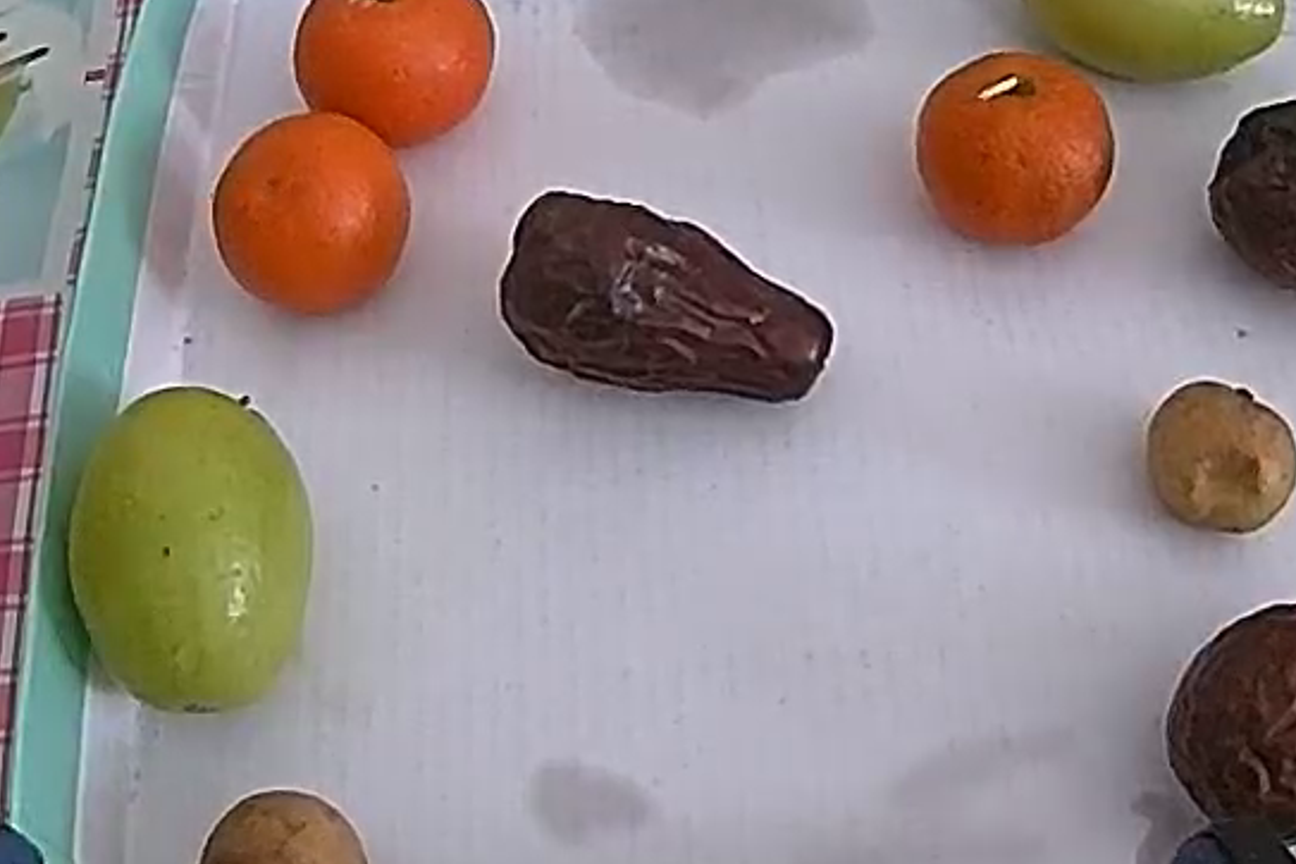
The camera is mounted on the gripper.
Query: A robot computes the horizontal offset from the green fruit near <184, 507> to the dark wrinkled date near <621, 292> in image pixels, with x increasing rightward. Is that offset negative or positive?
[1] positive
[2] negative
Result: [1] positive
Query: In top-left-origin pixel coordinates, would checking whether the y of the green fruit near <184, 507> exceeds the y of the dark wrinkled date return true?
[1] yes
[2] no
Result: [1] yes
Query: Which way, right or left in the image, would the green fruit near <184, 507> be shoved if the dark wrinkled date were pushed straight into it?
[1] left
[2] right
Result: [1] left
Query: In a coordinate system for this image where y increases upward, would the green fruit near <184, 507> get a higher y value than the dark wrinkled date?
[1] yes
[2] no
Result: [2] no
